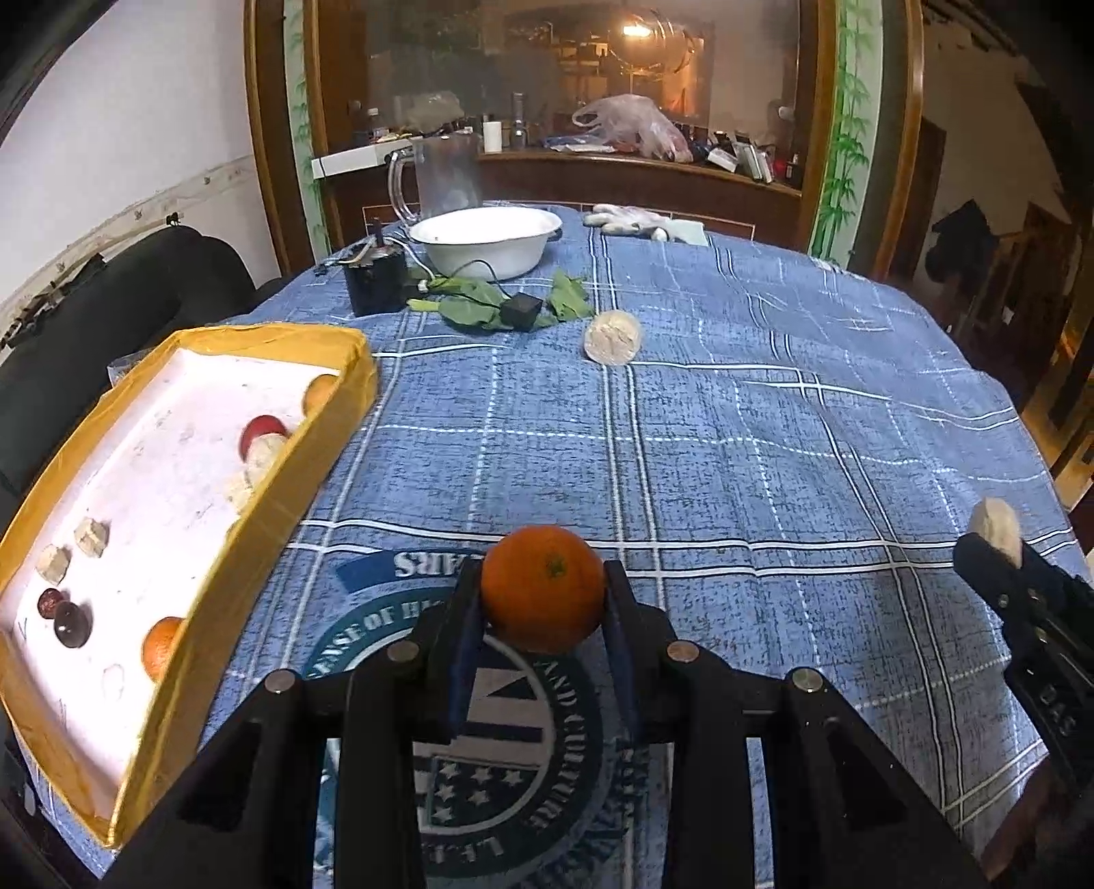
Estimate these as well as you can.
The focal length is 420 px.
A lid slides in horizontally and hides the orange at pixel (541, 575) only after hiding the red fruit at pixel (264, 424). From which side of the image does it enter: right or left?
Left
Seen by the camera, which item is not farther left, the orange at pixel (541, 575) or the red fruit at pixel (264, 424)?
The orange
